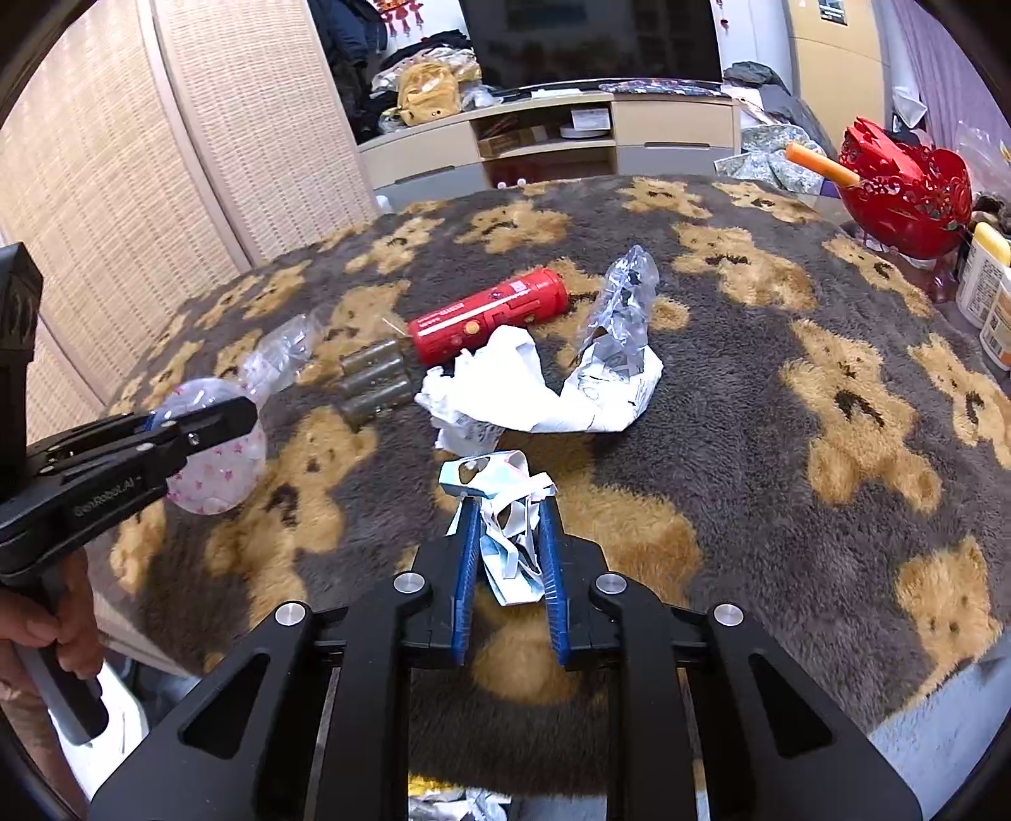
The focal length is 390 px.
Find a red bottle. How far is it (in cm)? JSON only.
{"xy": [524, 300], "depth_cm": 21.2}
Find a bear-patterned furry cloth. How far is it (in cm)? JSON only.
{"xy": [812, 468], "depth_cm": 12.7}
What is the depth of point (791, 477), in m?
0.13
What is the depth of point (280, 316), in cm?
33.9
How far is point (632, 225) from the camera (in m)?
0.30
